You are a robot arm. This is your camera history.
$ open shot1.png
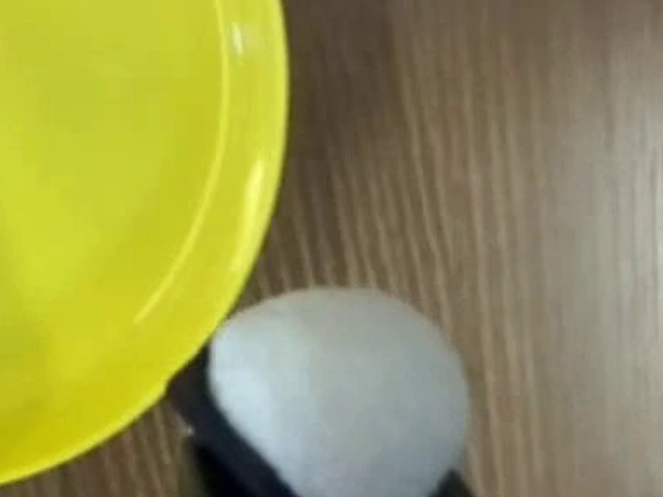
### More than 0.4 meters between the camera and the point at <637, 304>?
nope

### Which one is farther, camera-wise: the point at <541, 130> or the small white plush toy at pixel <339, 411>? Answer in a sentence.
I'd go with the point at <541, 130>.

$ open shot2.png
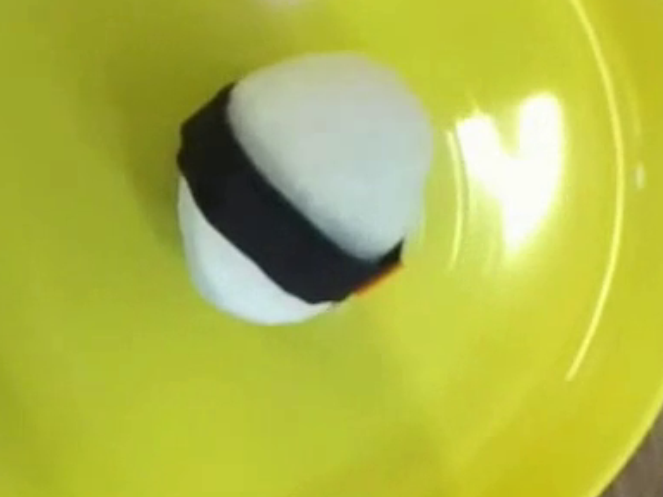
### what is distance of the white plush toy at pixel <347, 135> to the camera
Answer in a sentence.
It's roughly 0.240 meters from the lens.

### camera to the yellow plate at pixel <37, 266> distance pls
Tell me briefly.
Somewhere near 0.261 meters.

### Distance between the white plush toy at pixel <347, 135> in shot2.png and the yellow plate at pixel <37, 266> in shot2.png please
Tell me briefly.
Looks like 0.071 meters.

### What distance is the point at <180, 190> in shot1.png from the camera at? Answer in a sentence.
It's about 0.280 meters away.

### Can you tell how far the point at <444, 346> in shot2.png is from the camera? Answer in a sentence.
Its depth is about 0.270 meters.

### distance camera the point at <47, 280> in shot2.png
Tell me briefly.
Roughly 0.262 meters.

